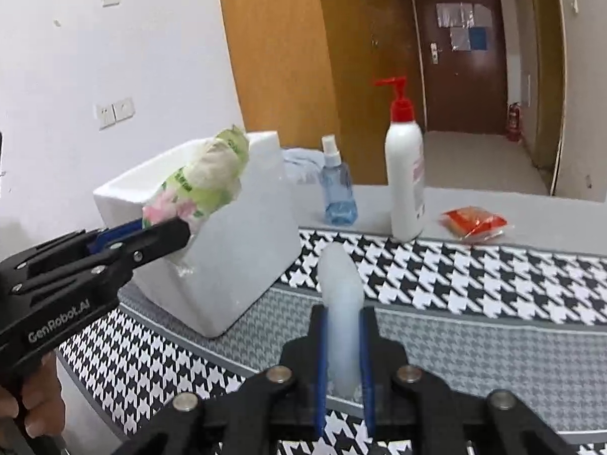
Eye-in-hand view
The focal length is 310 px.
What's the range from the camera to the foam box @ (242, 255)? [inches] Roughly 11.6 in.
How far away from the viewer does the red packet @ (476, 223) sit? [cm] I'd estimate 35.5 cm.
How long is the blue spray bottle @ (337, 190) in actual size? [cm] around 13.1 cm
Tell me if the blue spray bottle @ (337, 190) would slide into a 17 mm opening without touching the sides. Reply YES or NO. NO
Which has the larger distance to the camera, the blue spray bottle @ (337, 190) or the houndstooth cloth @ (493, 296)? The blue spray bottle, by depth.
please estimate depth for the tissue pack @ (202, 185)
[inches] Estimated at 6.7 in.
